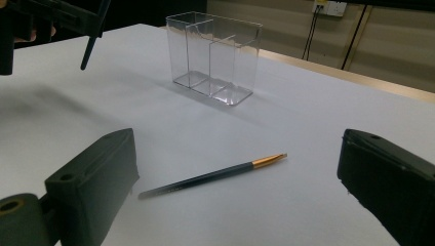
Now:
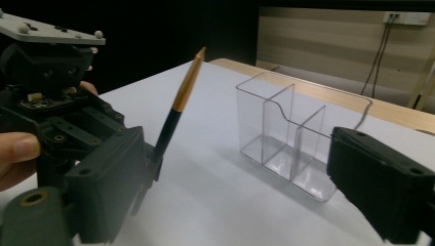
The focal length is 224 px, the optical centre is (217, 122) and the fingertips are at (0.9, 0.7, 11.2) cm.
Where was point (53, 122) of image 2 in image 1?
out of view
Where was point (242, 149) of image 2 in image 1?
[174, 79]
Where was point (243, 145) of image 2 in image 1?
[175, 77]
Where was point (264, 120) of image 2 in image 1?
[188, 55]
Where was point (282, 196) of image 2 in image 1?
[202, 105]
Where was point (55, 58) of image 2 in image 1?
out of view
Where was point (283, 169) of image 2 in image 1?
[205, 87]
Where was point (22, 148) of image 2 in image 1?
out of view
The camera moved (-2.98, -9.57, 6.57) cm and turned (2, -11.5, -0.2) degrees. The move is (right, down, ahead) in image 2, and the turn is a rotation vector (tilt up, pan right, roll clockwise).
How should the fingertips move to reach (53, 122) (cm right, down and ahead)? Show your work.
Same point in image 1: out of view, so can't triangulate
Depth by eye ≈ 15.7 cm
Right of the camera = (x - centre x) * depth / focal length = (53 - 217) * 15.7 / 224 = -11.5 cm
Down from the camera = (y - centre y) * depth / focal length = (122 - 122) * 15.7 / 224 = 0.0 cm
From the fingertips = (right, down, depth) - fingertips = (-11.5, 0.0, 15.7) - (0.9, 0.7, 11.2) = (-12.4, -0.7, 4.5) cm
If I closed now, would that point be between the fingertips? no
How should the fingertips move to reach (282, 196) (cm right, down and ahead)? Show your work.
Same point in image 1: (202, 105)
Lens distortion: small
Corrected for the turn = (202, 105) rotated by (-2, 11.5, 0.2) degrees = (247, 113)
Shift in y = 113 - 196 = -83 px
Pixels from centre = 113 - 122 = -9 px
Depth = (focal length * move down - pixels from centre * move ahead) / shift = (224 * (-9.57) - (-9) * 6.57) / (-83) = (-2143.68 - (-59.13)) / (-83) = -2084.55 / (-83) = 25.1 cm
Right of the camera ≈ 7.4 cm
Down from the camera ≈ 8.4 cm
From the fingertips = (right, down, depth) - fingertips = (7.4, 8.4, 25.1) - (0.9, 0.7, 11.2) = (6.5, 7.7, 13.9) cm
If I closed now, would that point be between the fingertips? no
